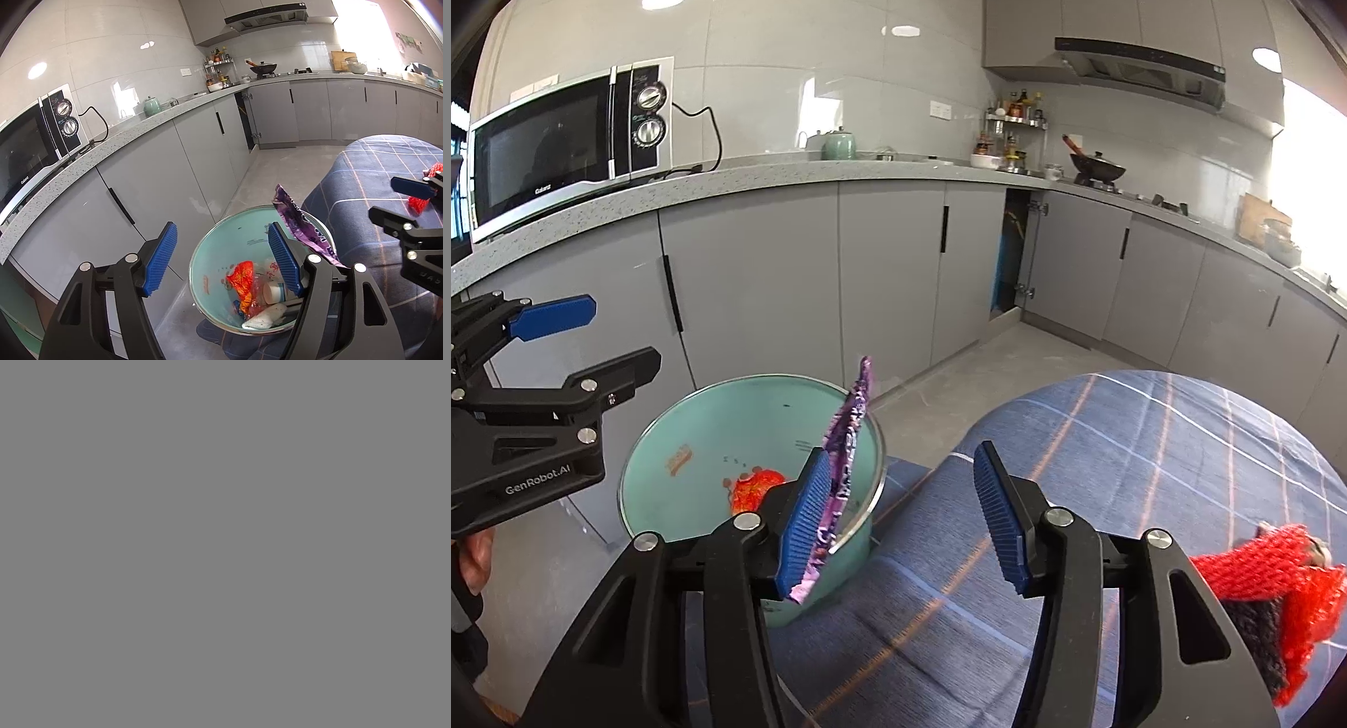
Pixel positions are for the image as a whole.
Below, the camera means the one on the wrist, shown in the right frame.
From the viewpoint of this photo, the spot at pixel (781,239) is 658 millimetres away.
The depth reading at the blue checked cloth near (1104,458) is 232 millimetres.
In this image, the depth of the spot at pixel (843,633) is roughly 128 millimetres.
